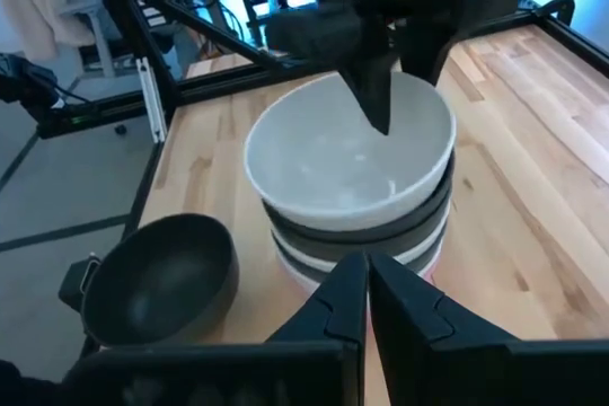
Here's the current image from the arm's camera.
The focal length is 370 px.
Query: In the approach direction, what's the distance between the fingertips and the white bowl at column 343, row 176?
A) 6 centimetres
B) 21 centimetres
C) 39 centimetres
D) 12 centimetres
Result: B
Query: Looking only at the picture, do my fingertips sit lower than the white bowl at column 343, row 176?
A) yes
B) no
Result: A
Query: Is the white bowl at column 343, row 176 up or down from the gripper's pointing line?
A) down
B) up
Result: A
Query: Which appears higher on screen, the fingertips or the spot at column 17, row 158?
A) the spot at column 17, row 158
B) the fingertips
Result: A
